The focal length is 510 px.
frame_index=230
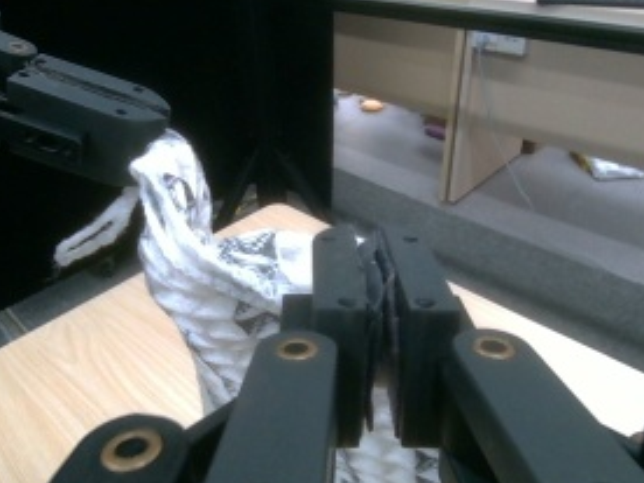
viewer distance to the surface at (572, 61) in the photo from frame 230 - 1.42m
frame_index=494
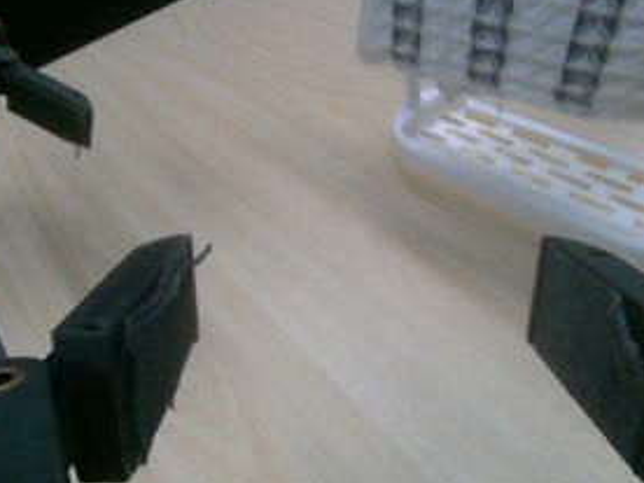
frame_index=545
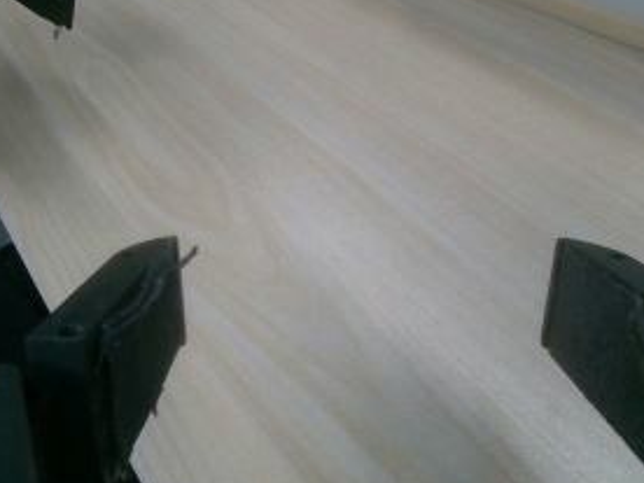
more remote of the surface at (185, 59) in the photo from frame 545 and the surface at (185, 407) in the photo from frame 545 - the surface at (185, 59) in the photo from frame 545
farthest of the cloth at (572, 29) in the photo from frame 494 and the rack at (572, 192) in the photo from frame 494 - the rack
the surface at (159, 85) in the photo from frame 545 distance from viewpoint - 0.23m
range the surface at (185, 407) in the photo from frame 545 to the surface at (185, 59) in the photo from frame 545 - 0.16m
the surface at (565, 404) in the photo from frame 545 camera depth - 0.13m
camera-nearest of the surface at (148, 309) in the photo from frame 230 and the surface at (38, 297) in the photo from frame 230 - the surface at (148, 309) in the photo from frame 230
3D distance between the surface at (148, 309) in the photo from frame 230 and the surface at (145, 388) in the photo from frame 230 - 0.12m
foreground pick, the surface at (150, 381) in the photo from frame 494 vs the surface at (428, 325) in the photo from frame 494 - the surface at (150, 381) in the photo from frame 494
